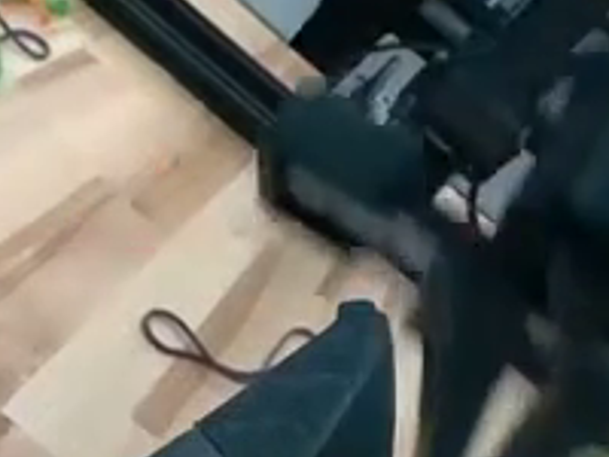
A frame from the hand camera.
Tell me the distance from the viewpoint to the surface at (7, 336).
~18.6 inches

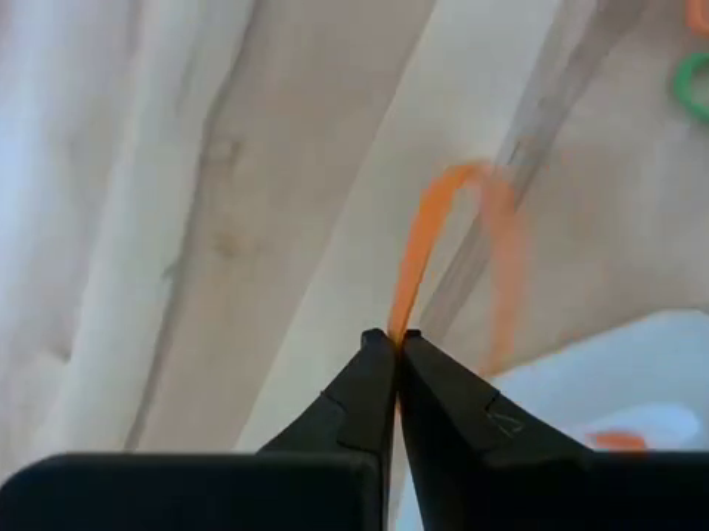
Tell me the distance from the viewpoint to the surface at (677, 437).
~6.9 inches

